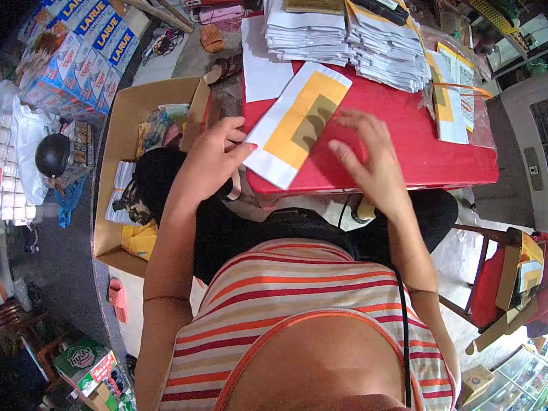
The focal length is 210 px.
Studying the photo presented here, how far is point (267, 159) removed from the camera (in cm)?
30.4

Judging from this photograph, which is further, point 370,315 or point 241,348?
point 370,315

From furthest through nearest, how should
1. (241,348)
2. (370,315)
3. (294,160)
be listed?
1. (294,160)
2. (370,315)
3. (241,348)

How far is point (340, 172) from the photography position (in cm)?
32.3

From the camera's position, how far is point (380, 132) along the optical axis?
0.761 feet

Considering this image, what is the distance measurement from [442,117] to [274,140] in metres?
0.350

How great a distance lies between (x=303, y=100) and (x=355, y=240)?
329mm

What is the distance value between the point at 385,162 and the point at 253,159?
0.179 m

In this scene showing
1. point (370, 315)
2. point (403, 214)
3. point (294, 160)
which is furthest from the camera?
point (294, 160)

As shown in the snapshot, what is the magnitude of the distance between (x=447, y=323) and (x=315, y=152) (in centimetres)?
127.6

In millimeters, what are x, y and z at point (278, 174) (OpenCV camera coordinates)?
(7, -46, 310)

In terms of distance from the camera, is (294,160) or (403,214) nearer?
(403,214)

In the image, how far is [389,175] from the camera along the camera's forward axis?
0.737 feet

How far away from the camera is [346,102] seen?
321 millimetres

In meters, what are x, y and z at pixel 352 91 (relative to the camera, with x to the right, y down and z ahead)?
(0.137, -0.207, 0.320)

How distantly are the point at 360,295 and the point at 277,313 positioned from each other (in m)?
0.089

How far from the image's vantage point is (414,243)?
0.816 ft

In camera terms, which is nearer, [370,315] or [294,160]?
[370,315]

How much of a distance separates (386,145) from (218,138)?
20.6 cm

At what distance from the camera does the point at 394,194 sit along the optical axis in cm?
22.8

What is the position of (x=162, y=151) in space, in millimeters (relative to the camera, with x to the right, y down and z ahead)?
(-501, -241, 827)

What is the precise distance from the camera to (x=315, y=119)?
321 millimetres

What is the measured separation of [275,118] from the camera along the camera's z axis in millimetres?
314
